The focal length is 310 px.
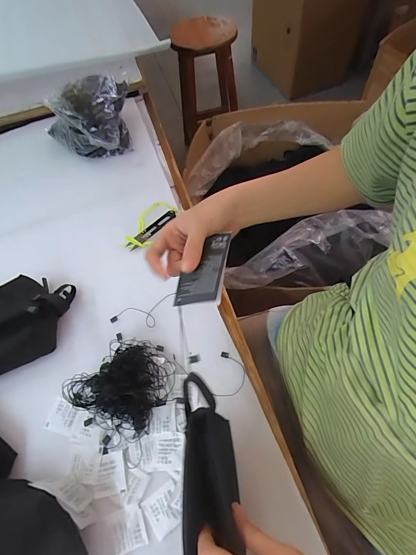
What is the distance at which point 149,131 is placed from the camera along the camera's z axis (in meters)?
0.669

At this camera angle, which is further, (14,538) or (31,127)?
(31,127)

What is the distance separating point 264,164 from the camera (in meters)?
1.121

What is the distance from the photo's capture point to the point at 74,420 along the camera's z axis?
1.296ft

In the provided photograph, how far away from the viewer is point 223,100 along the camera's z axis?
5.320ft

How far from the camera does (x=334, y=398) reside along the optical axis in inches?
13.78

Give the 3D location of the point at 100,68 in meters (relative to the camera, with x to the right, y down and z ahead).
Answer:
(-0.244, -0.474, 0.694)

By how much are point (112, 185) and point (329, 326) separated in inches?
18.86

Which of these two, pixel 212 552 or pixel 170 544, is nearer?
pixel 212 552

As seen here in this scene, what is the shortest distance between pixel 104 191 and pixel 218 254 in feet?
1.314

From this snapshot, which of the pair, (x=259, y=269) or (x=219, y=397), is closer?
(x=219, y=397)

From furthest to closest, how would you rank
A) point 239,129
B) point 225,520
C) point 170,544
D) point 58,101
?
1. point 239,129
2. point 58,101
3. point 170,544
4. point 225,520

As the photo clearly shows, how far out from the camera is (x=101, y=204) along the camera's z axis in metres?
0.607

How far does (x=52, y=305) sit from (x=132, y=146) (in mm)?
385

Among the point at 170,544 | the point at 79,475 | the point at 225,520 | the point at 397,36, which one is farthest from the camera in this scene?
the point at 397,36

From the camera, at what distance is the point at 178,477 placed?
1.151ft

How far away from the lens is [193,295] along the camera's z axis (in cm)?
29.4

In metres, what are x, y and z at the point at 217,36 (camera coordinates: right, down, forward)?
(0.040, -0.987, 1.252)

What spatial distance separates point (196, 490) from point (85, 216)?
1.676ft

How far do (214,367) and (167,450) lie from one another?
0.112 meters

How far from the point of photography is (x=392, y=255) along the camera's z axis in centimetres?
26.5

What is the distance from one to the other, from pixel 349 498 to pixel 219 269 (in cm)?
31.4

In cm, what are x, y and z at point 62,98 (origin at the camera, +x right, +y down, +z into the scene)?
(-26.7, -32.9, 56.0)
